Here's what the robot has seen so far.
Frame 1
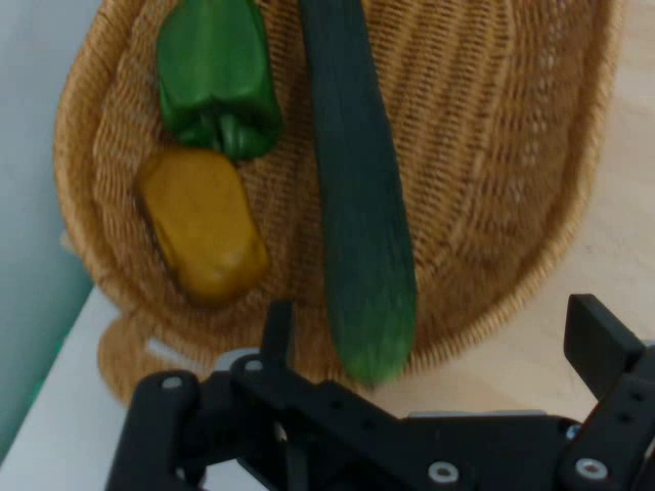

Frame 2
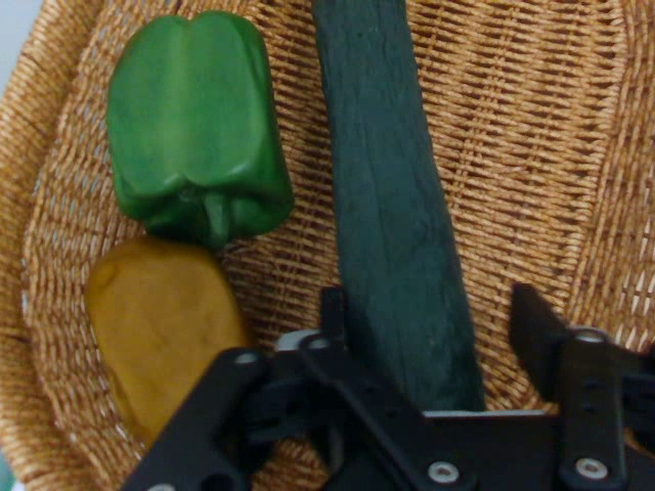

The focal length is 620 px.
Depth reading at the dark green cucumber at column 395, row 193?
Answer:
Approximately 18.2 centimeters.
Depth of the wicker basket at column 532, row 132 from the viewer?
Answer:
The camera is 26.6 centimeters from the wicker basket at column 532, row 132.
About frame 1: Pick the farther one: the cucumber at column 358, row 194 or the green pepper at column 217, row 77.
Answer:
The more distant is the green pepper.
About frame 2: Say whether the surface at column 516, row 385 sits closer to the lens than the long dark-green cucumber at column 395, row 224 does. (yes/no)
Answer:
No.
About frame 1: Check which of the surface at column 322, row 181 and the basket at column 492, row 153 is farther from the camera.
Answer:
The basket at column 492, row 153 is further away.
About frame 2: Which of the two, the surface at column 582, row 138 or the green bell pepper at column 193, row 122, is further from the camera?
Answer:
The surface at column 582, row 138 sits farther back.
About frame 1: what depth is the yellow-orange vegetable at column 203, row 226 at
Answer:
30.6 centimeters.
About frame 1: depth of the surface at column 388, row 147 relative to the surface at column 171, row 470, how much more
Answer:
Around 18.9 centimeters deeper.
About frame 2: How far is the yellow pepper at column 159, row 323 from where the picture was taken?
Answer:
Depth: 21.6 centimeters.
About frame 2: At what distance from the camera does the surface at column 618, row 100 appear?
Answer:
26.4 centimeters from the camera.
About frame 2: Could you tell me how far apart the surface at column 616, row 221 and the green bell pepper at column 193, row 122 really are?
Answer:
Around 16.8 centimeters, point to point.
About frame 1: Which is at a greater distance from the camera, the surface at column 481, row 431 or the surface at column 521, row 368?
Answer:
The surface at column 521, row 368 is the farther one.
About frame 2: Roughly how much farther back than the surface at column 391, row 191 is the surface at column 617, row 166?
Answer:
Looks like 7.3 centimeters.
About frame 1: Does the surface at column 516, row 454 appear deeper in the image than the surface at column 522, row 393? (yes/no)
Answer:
No.
